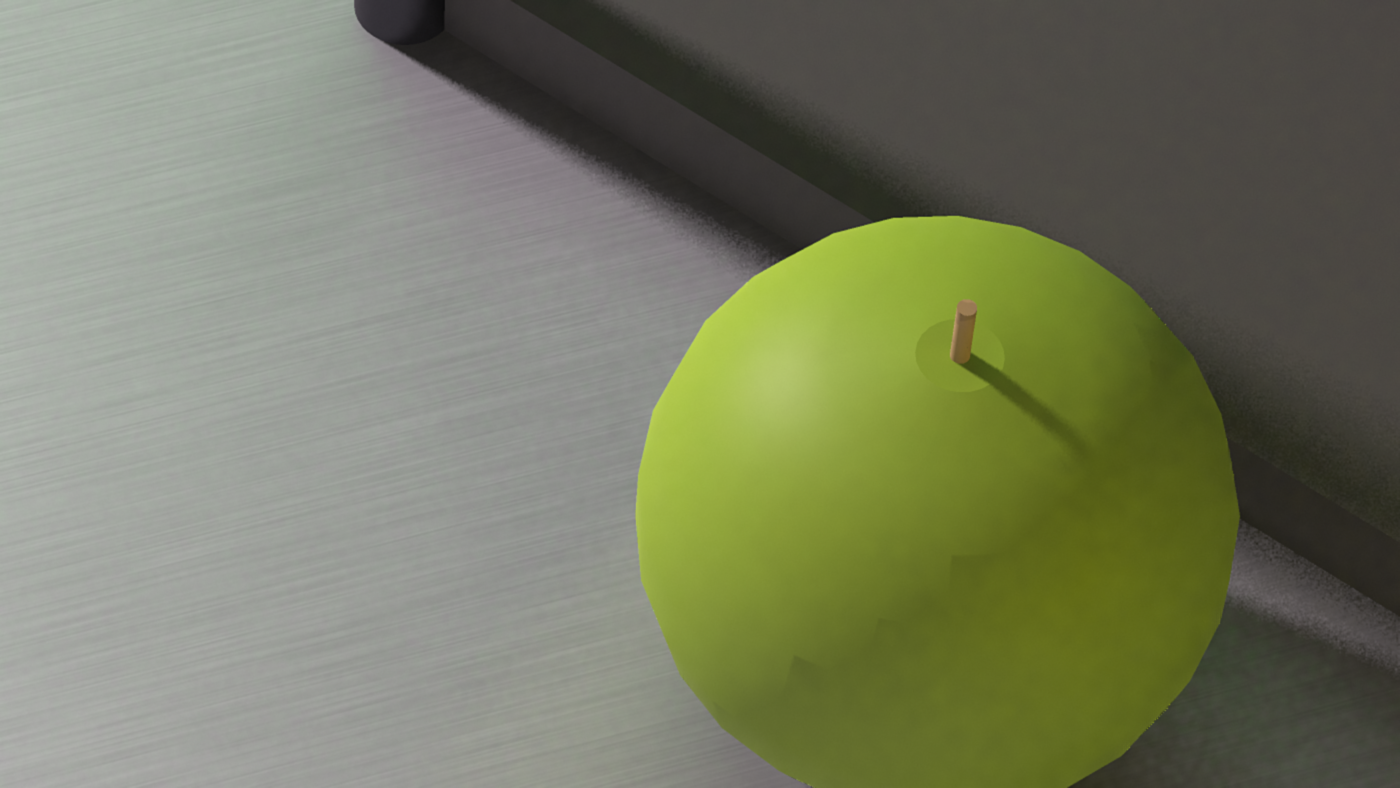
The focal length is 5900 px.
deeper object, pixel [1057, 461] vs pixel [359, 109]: pixel [359, 109]
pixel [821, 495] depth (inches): 28.6
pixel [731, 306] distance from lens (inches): 29.7
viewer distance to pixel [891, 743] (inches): 29.0
